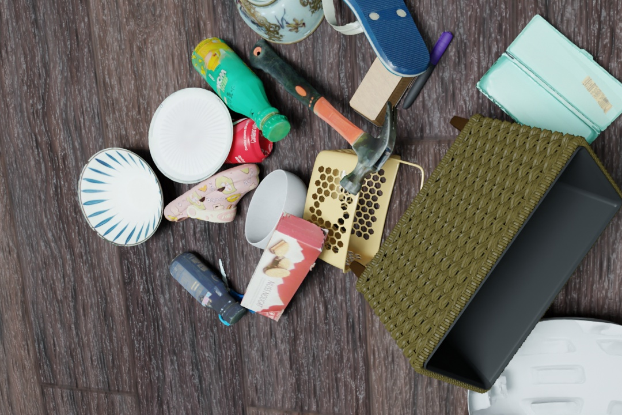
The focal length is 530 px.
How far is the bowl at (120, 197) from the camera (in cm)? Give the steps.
Opposite edges: (120, 148), (120, 246)
Actual size ≈ 17.9 cm
Apparent size = 246 - 148 = 98 px
Depth = focal length * actual size / apparent size = 530 * 17.9 / 98 = 96.8 cm
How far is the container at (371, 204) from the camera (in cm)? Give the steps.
Opposite edges: (345, 149), (345, 273)
Actual size ≈ 19.4 cm
Apparent size = 273 - 149 = 124 px
Depth = focal length * actual size / apparent size = 530 * 19.4 / 124 = 82.9 cm
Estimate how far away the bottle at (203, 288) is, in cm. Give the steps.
Opposite edges: (176, 257), (239, 319)
Actual size ≈ 16.1 cm
Apparent size = sqrt((239 - 176)^2 + (319 - 257)^2) = 88 px
Depth = focal length * actual size / apparent size = 530 * 16.1 / 88 = 97.0 cm
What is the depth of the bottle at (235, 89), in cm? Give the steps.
Opposite edges: (197, 44), (284, 137)
Actual size ≈ 20.5 cm
Apparent size = sqrt((284 - 197)^2 + (137 - 44)^2) = 127 px
Depth = focal length * actual size / apparent size = 530 * 20.5 / 127 = 85.6 cm
